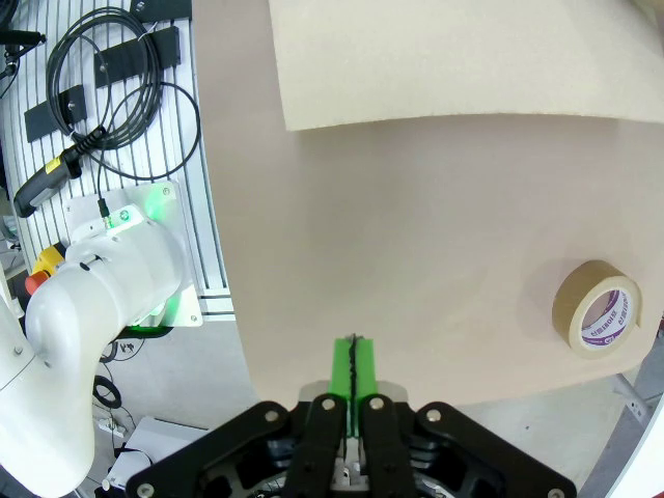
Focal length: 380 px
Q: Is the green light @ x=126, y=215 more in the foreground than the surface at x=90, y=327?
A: No.
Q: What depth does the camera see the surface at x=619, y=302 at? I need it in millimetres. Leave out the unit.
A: 349
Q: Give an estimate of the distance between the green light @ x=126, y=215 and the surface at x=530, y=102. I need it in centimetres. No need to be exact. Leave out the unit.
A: 54
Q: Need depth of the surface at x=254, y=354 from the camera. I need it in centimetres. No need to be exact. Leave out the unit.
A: 43
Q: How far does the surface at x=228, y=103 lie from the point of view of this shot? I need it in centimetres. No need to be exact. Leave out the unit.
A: 33
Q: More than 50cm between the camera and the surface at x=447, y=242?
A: No.
